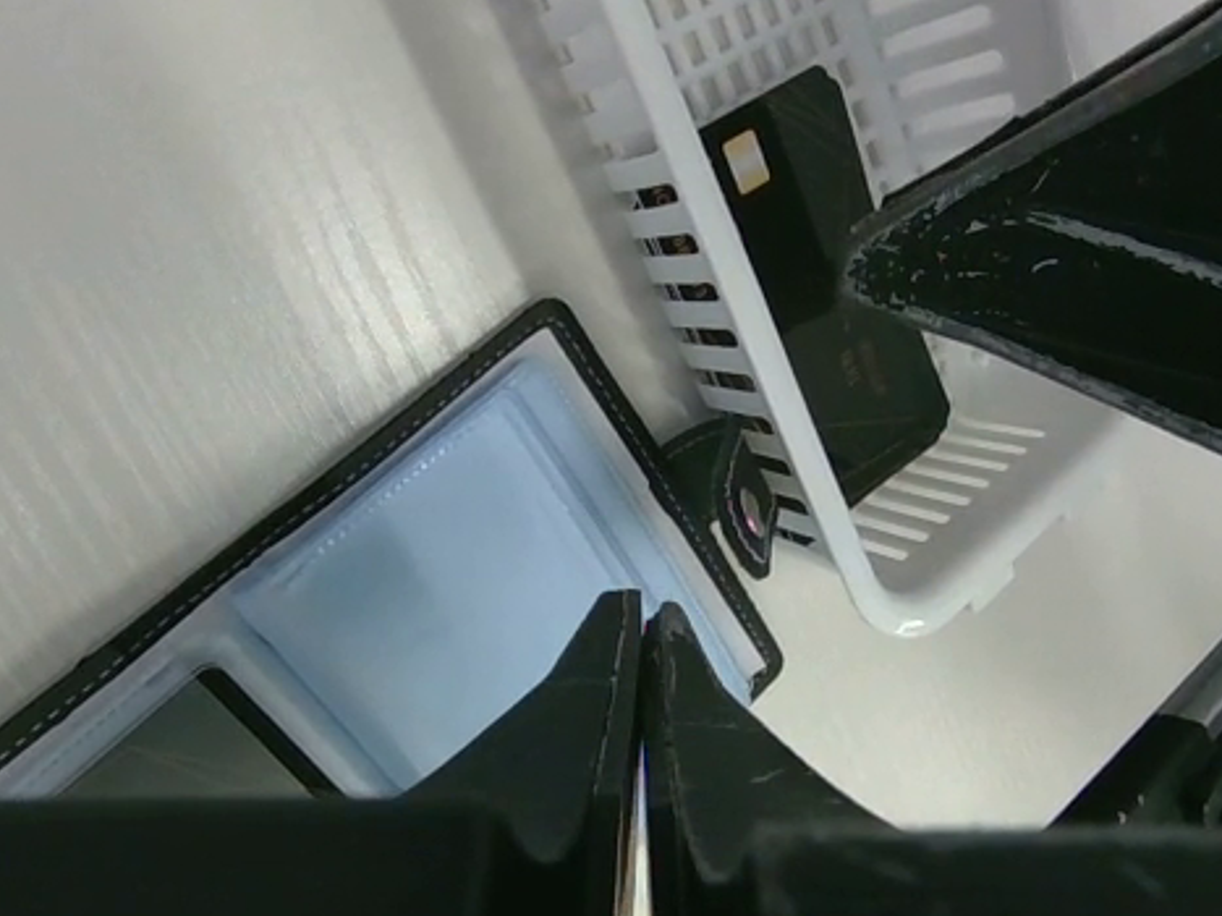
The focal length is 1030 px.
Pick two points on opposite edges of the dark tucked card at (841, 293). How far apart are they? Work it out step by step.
Actual span: about 9.0 cm
Edges: (763, 94), (908, 461)
Span in pixels = sqrt((908 - 763)^2 + (461 - 94)^2) = 395 px
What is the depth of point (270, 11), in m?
0.165
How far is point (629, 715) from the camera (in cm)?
10.1
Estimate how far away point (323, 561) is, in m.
0.173
